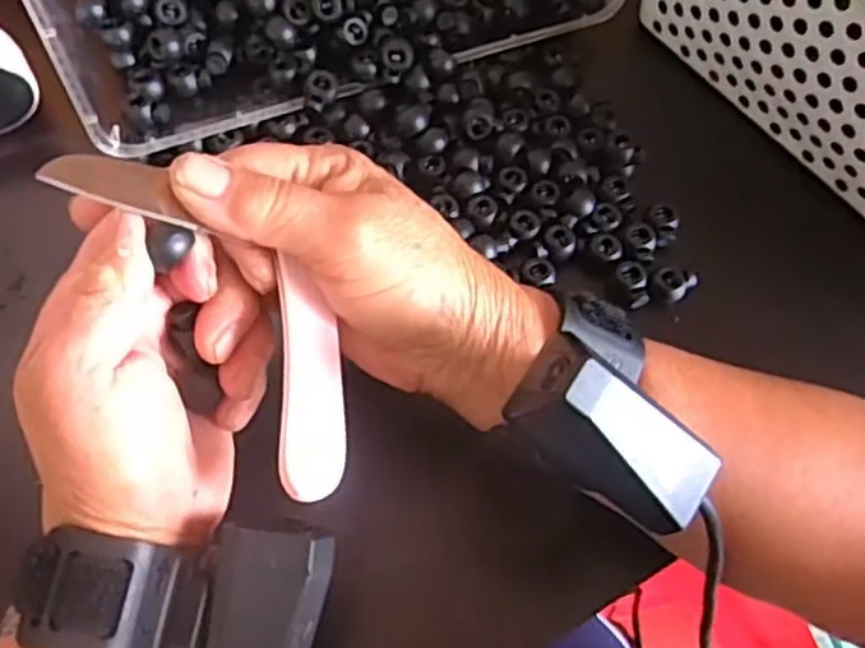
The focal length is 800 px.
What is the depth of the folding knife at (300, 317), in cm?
25.9
